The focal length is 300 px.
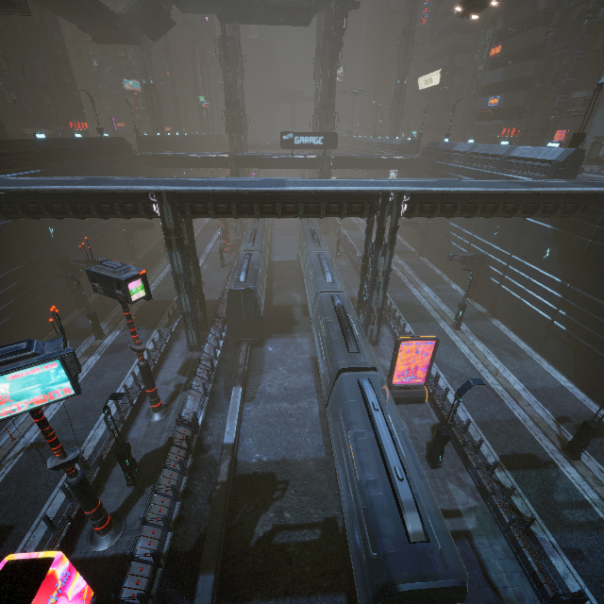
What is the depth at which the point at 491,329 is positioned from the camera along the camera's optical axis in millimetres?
26516

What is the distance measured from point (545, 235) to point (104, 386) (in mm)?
33215

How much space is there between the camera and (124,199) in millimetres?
17172

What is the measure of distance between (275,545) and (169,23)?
57.4 m

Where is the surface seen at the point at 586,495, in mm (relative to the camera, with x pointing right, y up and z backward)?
(13515, -9211, -14344)

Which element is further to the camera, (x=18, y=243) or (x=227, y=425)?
(x=18, y=243)

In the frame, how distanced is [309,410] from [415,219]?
3514cm

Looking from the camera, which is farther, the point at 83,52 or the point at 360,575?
the point at 83,52

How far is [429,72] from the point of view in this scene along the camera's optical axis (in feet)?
201

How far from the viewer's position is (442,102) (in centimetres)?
5872

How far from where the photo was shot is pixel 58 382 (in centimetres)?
871

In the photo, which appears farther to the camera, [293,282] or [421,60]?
[421,60]

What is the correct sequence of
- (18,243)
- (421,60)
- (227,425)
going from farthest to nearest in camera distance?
(421,60) > (18,243) > (227,425)

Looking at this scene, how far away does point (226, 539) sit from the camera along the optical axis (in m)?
13.5

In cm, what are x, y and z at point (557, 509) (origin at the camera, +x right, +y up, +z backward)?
(1168, -947, -1381)

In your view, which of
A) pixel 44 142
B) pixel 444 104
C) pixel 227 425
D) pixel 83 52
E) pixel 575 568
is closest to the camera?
pixel 575 568

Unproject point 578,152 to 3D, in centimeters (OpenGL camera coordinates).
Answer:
(1999, 1080, -2180)

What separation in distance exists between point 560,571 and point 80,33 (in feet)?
344

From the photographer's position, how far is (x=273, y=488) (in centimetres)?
1552

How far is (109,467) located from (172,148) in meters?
57.0

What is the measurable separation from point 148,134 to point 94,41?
3528cm

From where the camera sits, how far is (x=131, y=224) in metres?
36.9

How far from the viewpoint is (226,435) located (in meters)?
17.3
